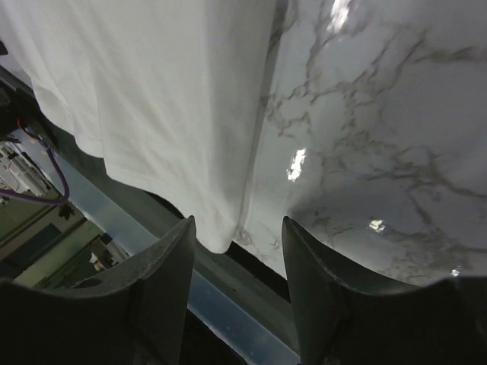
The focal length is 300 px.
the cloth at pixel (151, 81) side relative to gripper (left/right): left
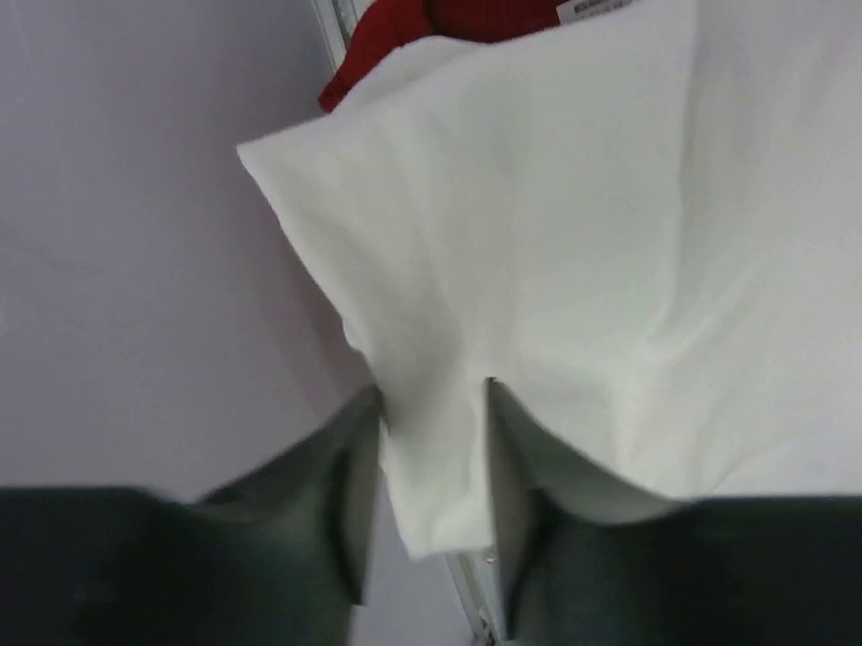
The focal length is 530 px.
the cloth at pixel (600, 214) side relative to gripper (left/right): right
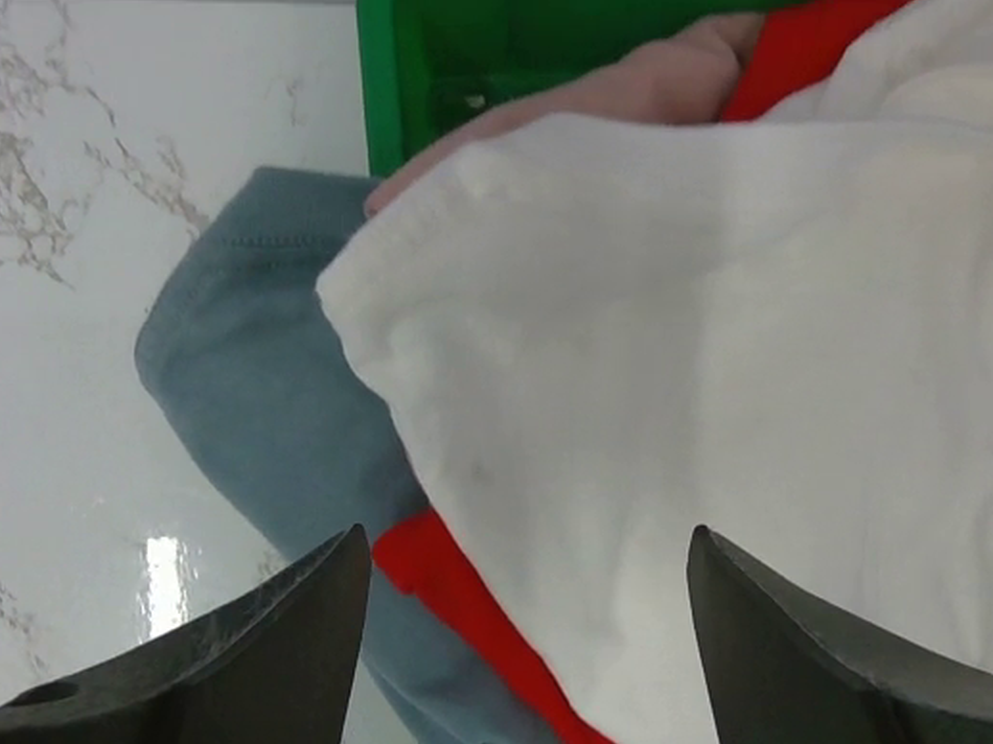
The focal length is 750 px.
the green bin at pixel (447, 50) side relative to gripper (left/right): left
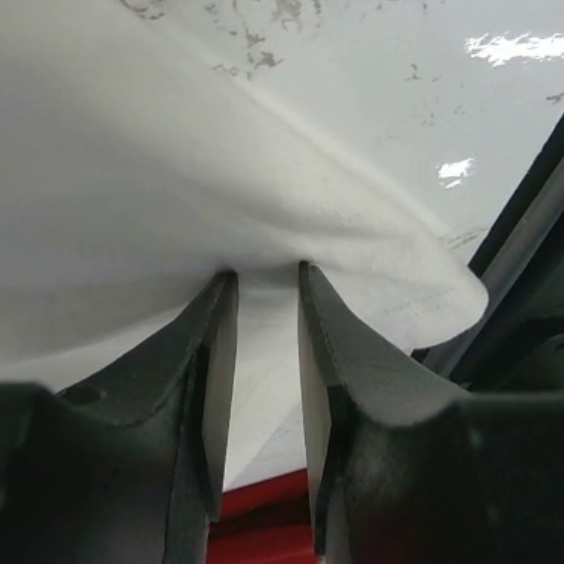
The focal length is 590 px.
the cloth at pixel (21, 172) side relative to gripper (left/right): left
